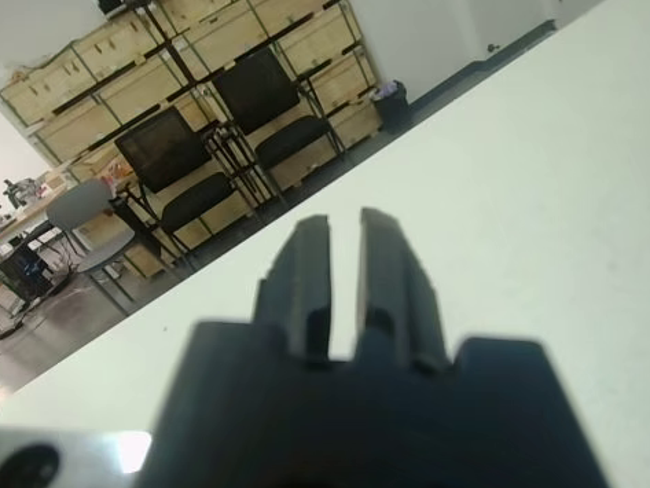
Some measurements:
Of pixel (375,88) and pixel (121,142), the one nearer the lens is pixel (121,142).
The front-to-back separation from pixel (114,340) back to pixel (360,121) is 2.10 meters.
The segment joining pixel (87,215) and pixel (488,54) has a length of 2.53 meters.
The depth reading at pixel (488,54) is 2.55 meters.
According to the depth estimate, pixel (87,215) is 2.17 meters from the camera.
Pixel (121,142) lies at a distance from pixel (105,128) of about 0.39 meters.
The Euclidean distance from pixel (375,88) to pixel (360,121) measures 0.22 meters.
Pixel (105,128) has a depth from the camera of 2.53 meters.
